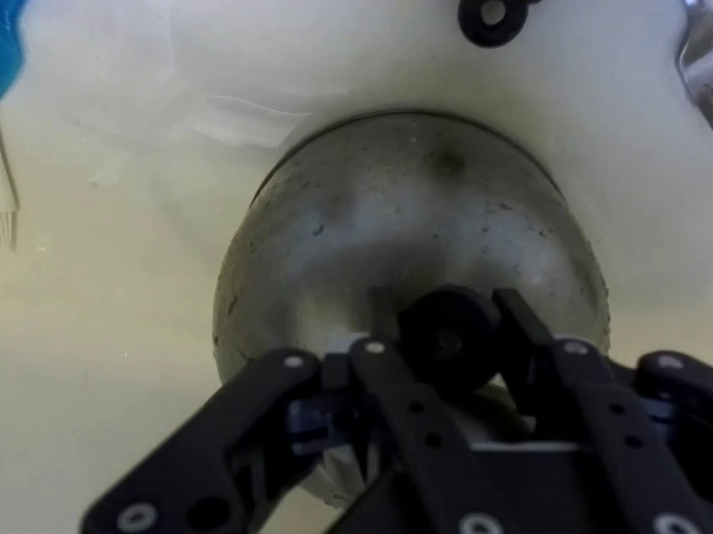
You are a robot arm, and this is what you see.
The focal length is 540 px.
For my depth test, please say which of the handle at (448, 345) and point (283, 33) is the farther object.
point (283, 33)

Range to point (108, 434) (cm)? Round it.
~33 centimeters

In this photo, does point (456, 205) lie less than 40 centimeters from the point the shot was taken from?
yes

distance the handle at (448, 345) and point (425, 97)
Measure in cm. Round it.
~15 centimeters

Determine whether point (64, 357) is positioned farther from the camera than point (101, 156).
yes

how far apart point (64, 357) and point (456, 205)
Measure in cm. Round it.
~29 centimeters

